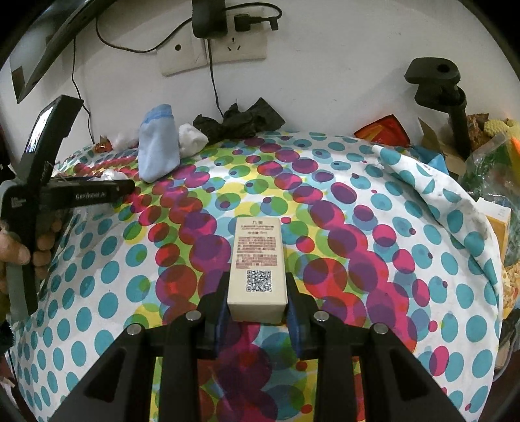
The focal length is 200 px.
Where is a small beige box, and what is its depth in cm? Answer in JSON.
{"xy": [258, 263], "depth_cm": 10.6}
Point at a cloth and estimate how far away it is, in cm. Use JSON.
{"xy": [357, 227], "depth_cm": 15.3}
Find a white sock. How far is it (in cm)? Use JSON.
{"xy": [192, 138], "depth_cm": 22.2}
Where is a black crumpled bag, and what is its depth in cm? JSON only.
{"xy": [240, 122], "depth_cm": 25.2}
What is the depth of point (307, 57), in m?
0.191
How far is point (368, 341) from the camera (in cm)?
6.1
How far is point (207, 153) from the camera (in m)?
0.255
